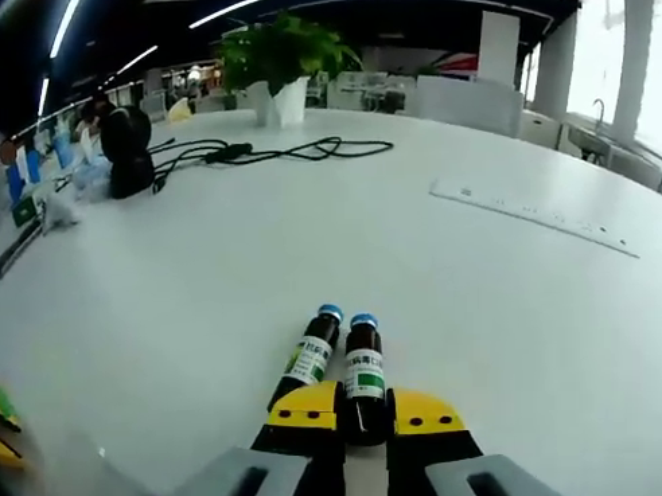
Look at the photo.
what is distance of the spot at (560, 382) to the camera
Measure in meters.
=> The spot at (560, 382) sits about 0.110 meters away.
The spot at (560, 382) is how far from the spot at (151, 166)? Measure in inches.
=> About 21.9 inches.
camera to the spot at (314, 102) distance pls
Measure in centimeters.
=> About 447.2 centimeters.
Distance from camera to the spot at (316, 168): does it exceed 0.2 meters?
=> Yep.
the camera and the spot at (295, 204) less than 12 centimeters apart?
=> Nope.
